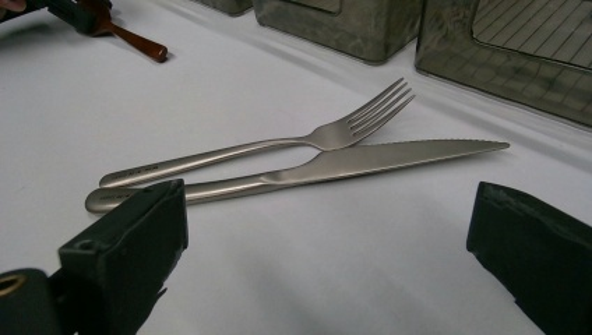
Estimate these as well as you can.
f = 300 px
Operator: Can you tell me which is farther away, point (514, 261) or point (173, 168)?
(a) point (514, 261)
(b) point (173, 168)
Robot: b
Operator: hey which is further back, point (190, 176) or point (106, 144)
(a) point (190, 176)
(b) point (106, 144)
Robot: b
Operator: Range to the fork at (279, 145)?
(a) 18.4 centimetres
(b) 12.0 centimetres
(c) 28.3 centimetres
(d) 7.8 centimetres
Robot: a
